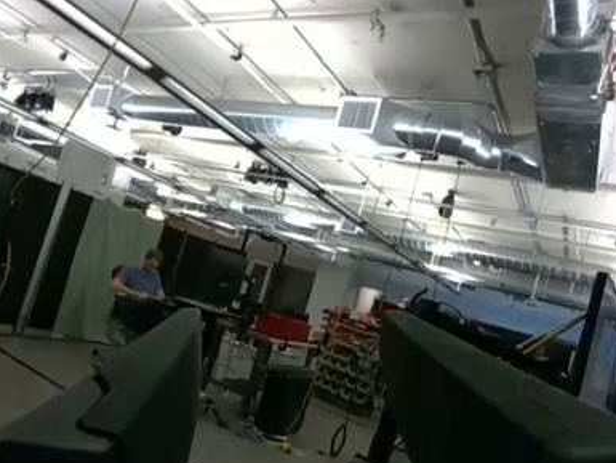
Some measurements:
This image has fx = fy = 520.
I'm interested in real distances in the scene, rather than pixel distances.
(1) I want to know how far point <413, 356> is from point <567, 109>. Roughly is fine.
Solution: 324 cm
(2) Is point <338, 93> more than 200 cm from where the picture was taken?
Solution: Yes
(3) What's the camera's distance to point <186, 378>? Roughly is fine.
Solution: 8 cm
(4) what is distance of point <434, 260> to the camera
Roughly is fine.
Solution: 577 cm
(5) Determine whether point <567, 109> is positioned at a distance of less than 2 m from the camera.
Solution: No
